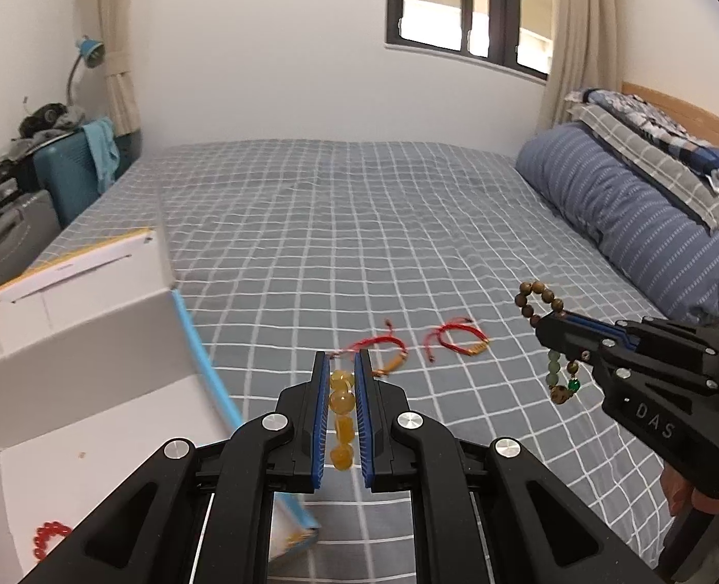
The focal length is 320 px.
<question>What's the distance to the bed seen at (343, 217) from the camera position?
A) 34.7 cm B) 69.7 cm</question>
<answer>B) 69.7 cm</answer>
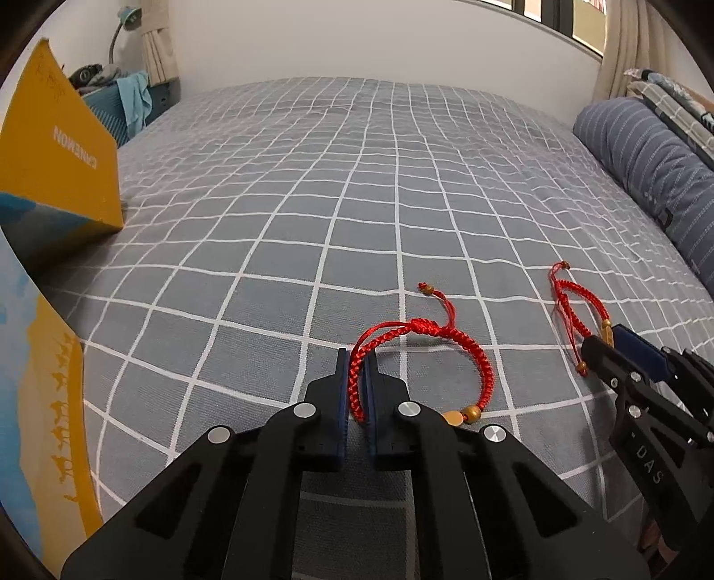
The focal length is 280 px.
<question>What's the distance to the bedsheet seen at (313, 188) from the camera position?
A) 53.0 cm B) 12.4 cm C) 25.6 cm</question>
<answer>C) 25.6 cm</answer>
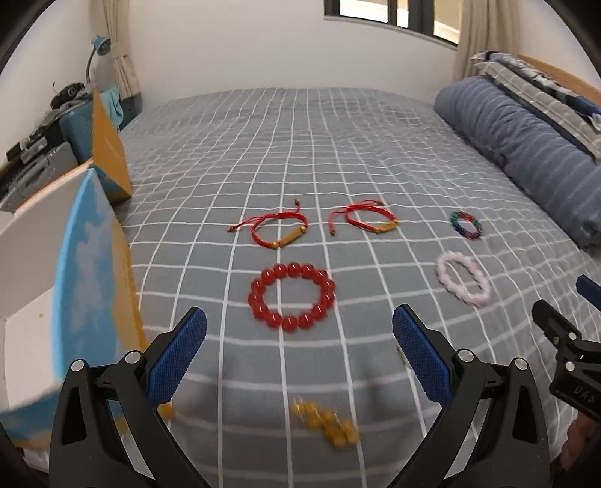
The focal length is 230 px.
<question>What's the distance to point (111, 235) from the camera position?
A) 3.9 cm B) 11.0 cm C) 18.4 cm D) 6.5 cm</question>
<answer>C) 18.4 cm</answer>
